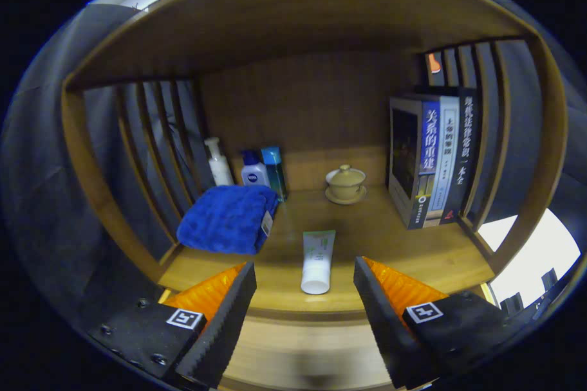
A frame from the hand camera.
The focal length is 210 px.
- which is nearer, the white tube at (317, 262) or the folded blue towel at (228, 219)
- The white tube
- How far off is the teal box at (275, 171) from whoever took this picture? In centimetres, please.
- 47.1 cm
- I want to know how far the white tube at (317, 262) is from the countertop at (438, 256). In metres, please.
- 0.193 m
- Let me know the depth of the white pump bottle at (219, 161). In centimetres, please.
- 48.4 cm
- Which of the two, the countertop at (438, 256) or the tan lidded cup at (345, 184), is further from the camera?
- The tan lidded cup
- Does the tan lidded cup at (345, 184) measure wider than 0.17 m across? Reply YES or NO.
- NO
